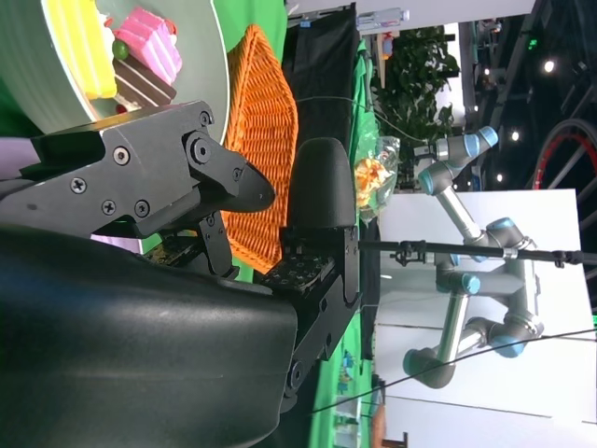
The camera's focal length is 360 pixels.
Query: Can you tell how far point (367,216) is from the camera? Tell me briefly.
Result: The distance from the camera to point (367,216) is 1.17 m.
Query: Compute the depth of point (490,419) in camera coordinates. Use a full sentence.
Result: The estimated depth of point (490,419) from the camera is 1.68 m.
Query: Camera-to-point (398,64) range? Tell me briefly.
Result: The scene depth at point (398,64) is 4.59 m.
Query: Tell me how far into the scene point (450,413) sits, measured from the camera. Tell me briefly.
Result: The camera is separated from point (450,413) by 1.73 m.
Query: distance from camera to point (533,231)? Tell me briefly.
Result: The scene depth at point (533,231) is 1.81 m.
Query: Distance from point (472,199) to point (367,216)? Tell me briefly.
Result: The Euclidean distance from point (367,216) to point (472,199) measures 1.07 m.
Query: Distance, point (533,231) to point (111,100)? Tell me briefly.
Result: The distance from point (533,231) to point (111,100) is 2.02 m.
